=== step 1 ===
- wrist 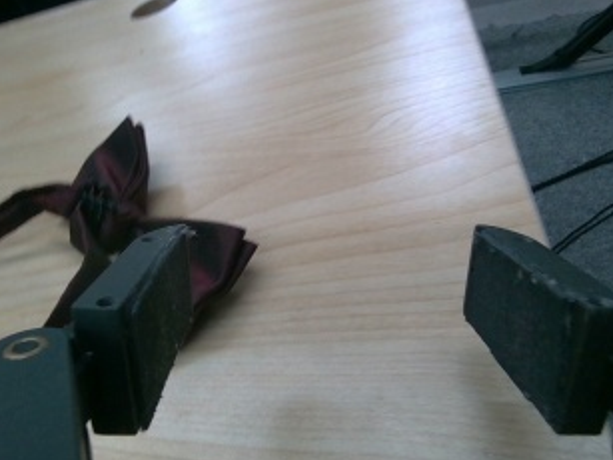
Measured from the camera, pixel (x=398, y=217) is one hundred fifty-four millimetres away.
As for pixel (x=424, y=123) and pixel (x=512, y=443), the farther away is pixel (x=424, y=123).
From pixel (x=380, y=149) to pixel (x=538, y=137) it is one thousand sixty-five millimetres.
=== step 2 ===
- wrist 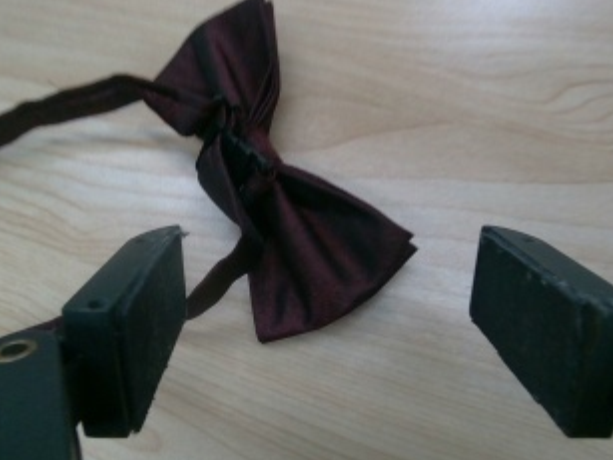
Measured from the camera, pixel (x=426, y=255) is one hundred forty-five millimetres away.
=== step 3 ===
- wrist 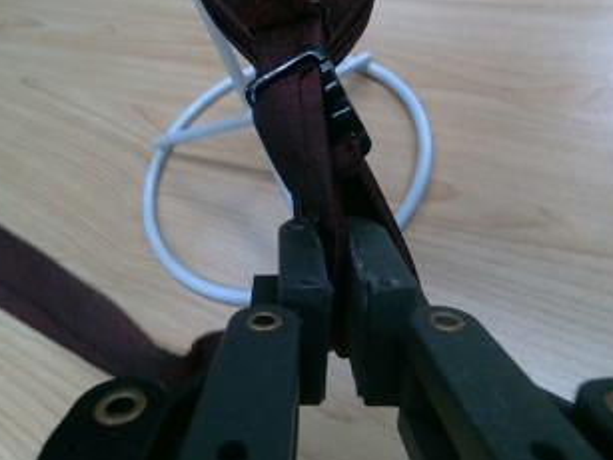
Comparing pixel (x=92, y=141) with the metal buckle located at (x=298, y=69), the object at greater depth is pixel (x=92, y=141).
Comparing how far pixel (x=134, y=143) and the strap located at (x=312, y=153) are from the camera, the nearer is the strap located at (x=312, y=153).
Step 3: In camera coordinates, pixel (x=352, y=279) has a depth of eighty-eight millimetres.
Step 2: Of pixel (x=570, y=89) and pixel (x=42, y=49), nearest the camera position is pixel (x=570, y=89).
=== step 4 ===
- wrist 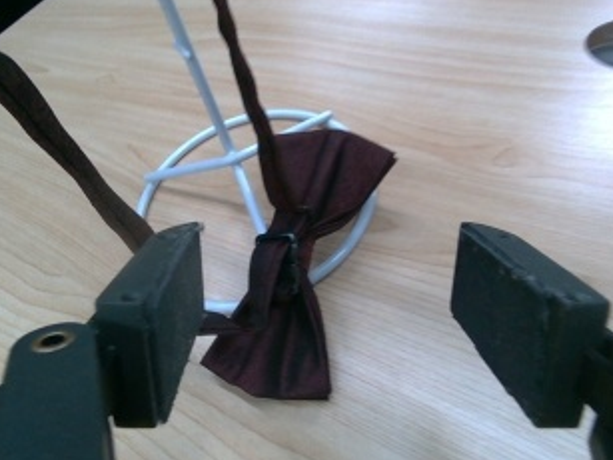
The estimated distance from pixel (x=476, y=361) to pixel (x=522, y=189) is eighty-nine millimetres.
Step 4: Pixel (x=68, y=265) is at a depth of two hundred thirty-eight millimetres.
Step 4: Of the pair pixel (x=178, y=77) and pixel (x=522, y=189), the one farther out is pixel (x=178, y=77).
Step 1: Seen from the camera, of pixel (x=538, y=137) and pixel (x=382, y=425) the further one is pixel (x=538, y=137).
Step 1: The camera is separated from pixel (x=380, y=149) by one hundred eighty-one millimetres.
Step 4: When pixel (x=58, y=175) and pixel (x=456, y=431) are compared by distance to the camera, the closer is pixel (x=456, y=431).
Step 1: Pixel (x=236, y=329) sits one hundred forty-three millimetres from the camera.
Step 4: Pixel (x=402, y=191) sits two hundred twenty-one millimetres from the camera.
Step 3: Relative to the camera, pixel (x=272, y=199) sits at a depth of one hundred ninety-two millimetres.
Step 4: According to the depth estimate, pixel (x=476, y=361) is one hundred sixty-eight millimetres from the camera.
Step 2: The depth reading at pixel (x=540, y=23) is one hundred sixty-seven millimetres.
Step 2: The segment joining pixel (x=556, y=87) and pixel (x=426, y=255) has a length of seventy-nine millimetres.
